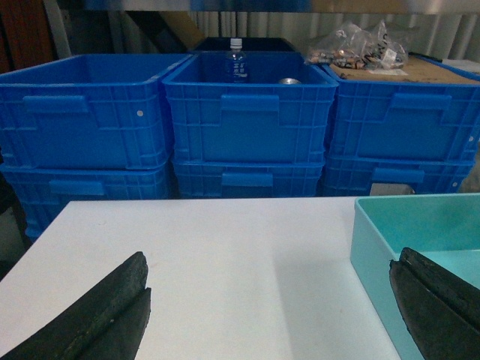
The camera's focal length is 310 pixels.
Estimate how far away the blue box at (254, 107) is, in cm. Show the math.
Real size ≈ 28.9 cm
Edge pixels: (171, 106), (328, 108)
Size in pixels = √((328 - 171)² + (108 - 106)²) = 157 px
Distance from the camera = focal length · real size / size in pixels = 310 · 28.9 / 157 = 57.1 cm
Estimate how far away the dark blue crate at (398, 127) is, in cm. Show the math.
Real size ≈ 15.7 cm
Edge pixels: (396, 158), (402, 82)
Size in pixels = √((402 - 396)² + (158 - 82)²) = 76 px
Distance from the camera = focal length · real size / size in pixels = 310 · 15.7 / 76 = 64.0 cm
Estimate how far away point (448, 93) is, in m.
0.57
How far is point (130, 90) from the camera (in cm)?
49.7
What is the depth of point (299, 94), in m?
0.54
